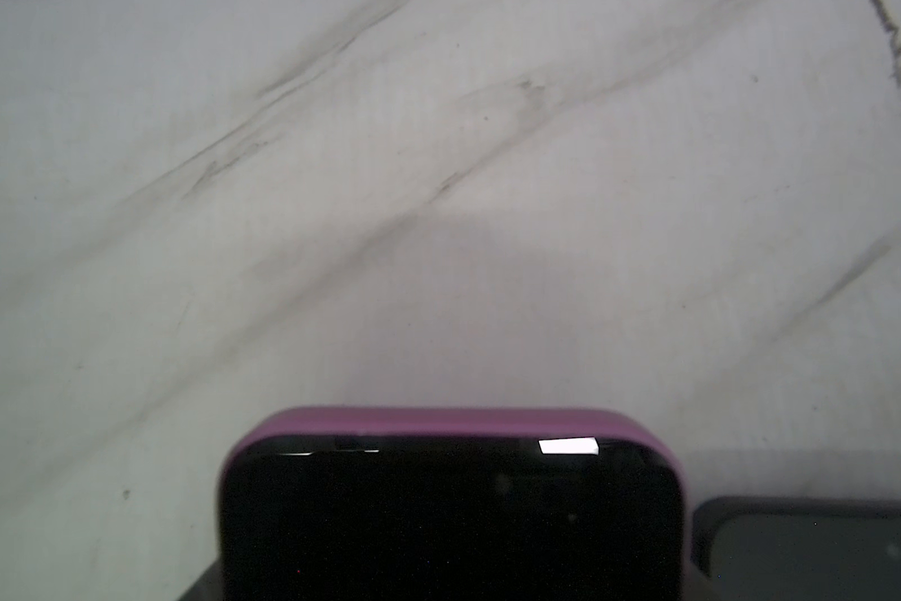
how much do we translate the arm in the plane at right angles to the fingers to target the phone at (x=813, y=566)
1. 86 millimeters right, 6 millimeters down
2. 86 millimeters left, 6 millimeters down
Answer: 1. 86 millimeters right, 6 millimeters down
